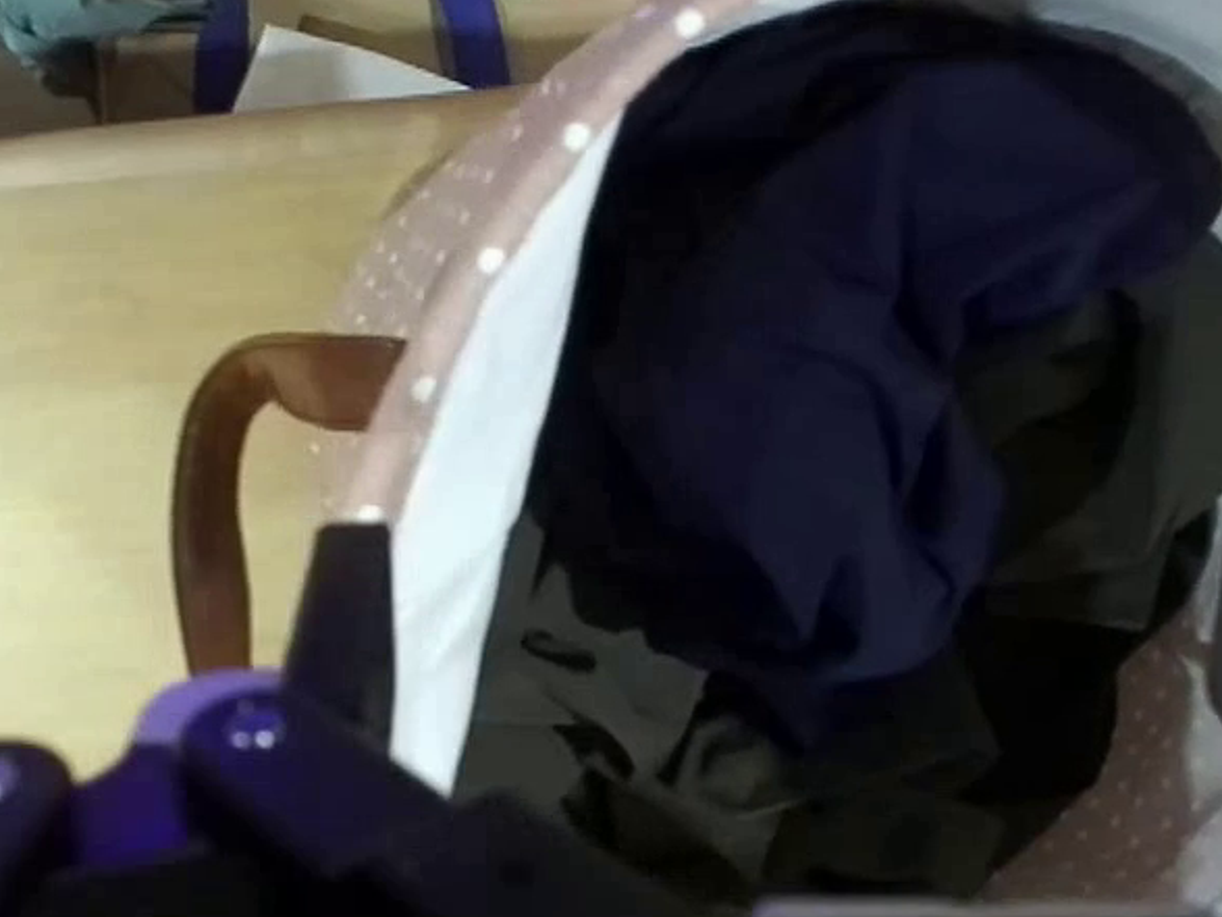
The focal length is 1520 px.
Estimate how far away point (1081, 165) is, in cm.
40.6
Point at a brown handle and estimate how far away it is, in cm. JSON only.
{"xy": [321, 373], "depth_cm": 31.5}
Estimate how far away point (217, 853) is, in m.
0.110
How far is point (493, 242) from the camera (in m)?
0.264
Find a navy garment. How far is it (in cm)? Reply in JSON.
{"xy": [902, 175], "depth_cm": 41.2}
